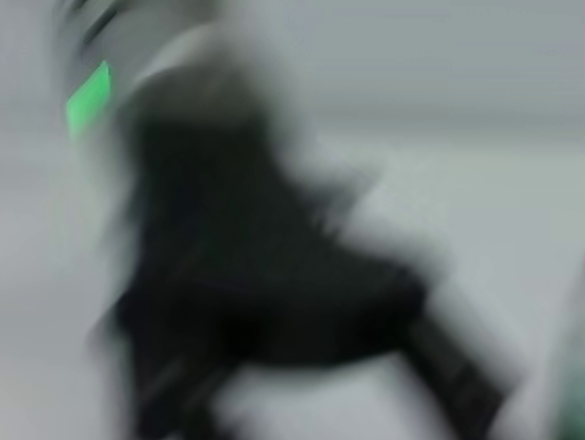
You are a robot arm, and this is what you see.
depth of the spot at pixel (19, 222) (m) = 0.703
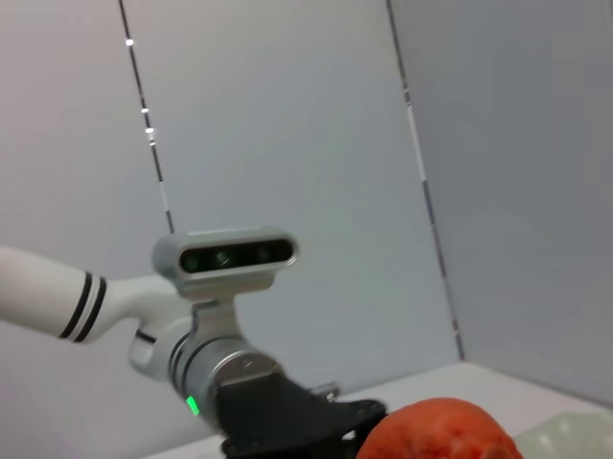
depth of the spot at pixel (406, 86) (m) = 0.916
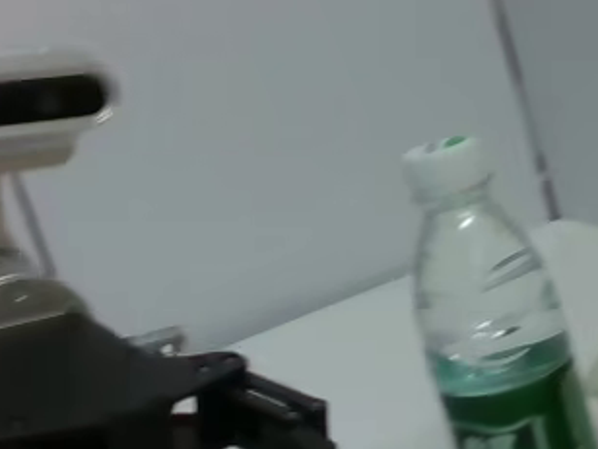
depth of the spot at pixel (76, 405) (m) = 0.371
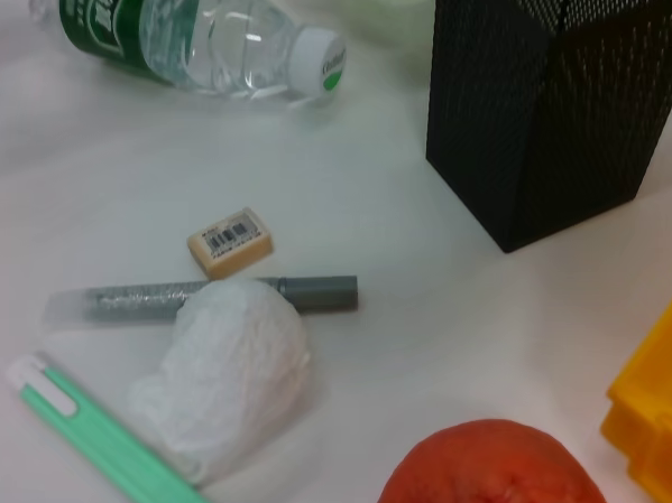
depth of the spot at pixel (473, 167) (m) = 0.293
